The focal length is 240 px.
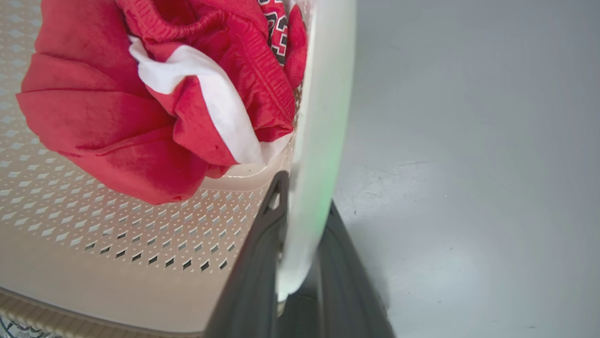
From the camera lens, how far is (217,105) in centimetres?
17.1

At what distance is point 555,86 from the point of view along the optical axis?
287mm

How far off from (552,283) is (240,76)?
0.57m

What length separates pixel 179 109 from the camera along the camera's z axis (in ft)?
0.57

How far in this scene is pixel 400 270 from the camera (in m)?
0.43

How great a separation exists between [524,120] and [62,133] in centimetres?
47.1

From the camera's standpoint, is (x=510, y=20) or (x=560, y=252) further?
(x=560, y=252)

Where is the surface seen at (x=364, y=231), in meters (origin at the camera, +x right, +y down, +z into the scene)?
(0.105, 0.102, 0.408)

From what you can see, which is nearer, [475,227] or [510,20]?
[510,20]

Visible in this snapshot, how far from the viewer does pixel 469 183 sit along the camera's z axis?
35.0cm

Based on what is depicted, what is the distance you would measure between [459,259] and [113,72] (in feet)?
1.67

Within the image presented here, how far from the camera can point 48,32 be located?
0.15 metres

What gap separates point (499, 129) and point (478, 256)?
0.688 ft

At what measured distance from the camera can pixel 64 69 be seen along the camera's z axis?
0.493ft

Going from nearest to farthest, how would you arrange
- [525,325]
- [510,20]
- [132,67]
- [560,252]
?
[132,67] → [510,20] → [560,252] → [525,325]

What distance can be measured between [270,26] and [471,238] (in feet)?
1.36

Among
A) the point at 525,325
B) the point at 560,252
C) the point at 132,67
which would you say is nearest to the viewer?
the point at 132,67

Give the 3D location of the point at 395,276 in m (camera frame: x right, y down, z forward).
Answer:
(0.168, 0.189, 0.438)

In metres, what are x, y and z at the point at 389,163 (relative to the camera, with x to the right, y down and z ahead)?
(0.129, -0.008, 0.358)

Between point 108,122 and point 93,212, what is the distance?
0.10 m

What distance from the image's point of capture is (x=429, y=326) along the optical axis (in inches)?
18.78

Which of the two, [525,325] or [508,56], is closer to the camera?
[508,56]

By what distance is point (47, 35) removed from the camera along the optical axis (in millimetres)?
151
